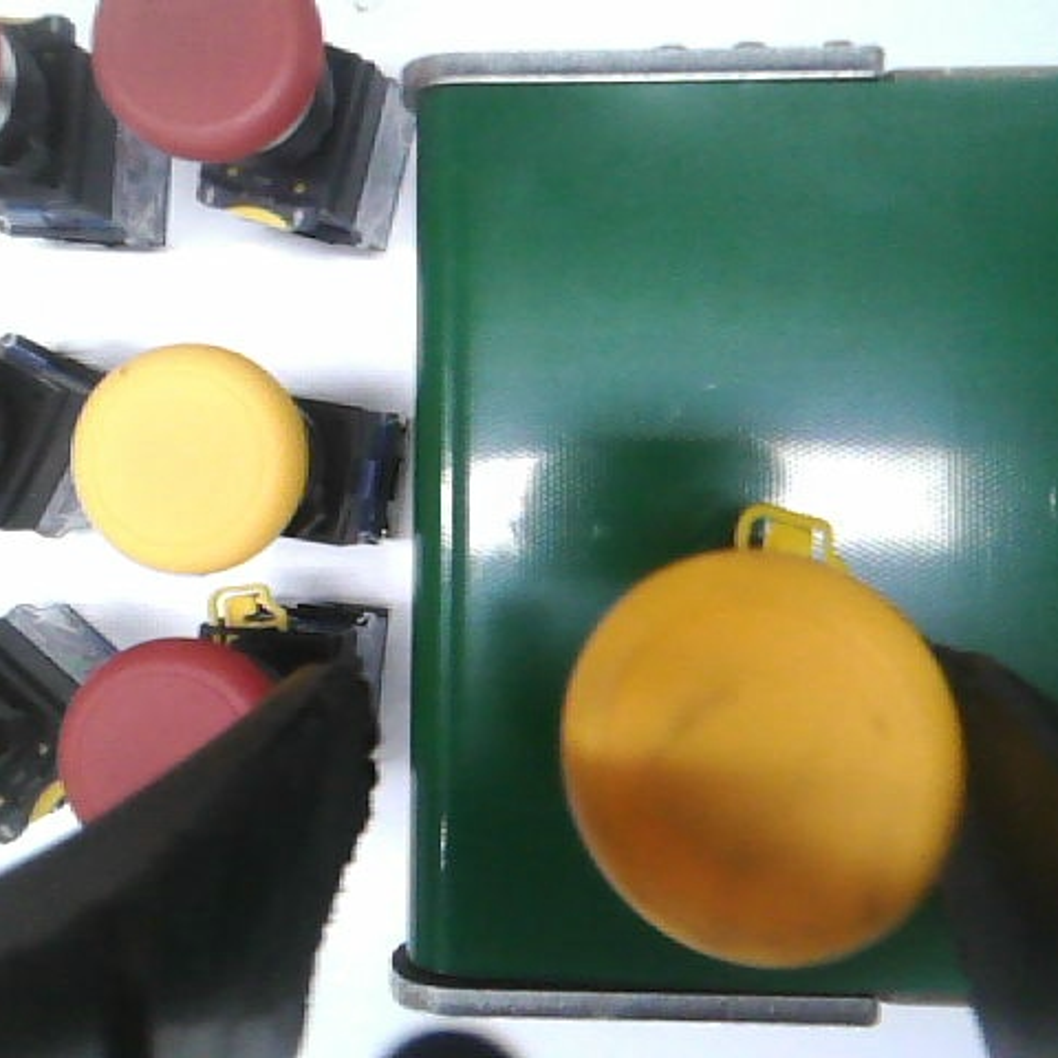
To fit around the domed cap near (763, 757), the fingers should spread 4.1 cm.
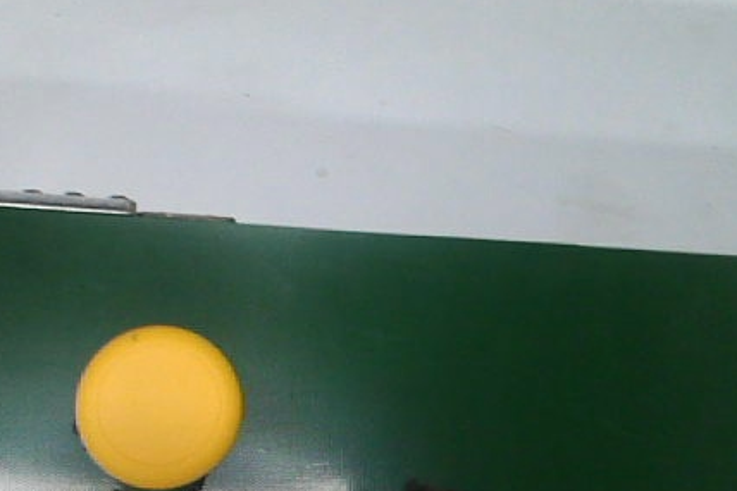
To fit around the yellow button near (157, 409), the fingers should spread 3.8 cm.
